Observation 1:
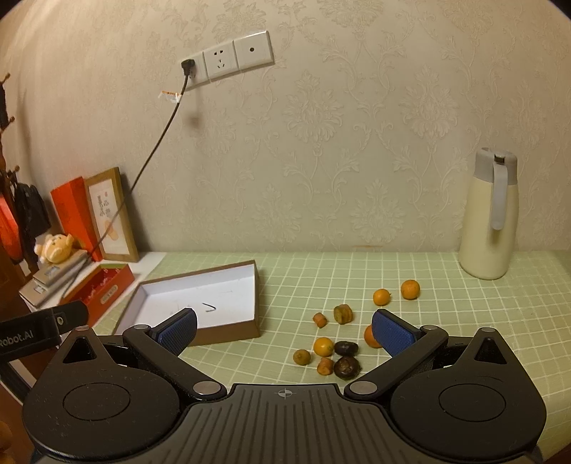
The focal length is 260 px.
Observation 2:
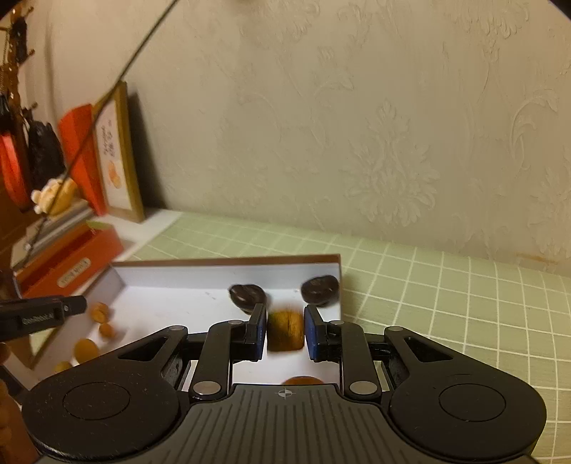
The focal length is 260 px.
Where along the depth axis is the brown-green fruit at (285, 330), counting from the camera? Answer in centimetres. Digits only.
12.1
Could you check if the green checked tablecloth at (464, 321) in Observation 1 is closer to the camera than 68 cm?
Yes.
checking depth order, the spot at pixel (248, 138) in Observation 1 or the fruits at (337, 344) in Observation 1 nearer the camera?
fruits at (337, 344) in Observation 1
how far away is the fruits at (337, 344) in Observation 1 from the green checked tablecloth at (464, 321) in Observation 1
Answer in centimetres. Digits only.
23.7
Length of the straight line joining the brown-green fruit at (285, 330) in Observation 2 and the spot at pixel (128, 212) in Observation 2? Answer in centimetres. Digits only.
61.0
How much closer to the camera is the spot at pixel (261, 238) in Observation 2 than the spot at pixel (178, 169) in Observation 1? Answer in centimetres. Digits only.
31.0
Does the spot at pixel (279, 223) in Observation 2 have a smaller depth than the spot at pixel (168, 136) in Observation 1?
Yes.
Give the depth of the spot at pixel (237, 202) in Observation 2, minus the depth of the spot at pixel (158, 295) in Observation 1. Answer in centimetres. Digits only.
-15.2
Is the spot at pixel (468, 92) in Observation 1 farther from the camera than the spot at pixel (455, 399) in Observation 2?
Yes.
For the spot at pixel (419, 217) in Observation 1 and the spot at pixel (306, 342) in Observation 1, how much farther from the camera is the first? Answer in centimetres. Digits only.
14.1
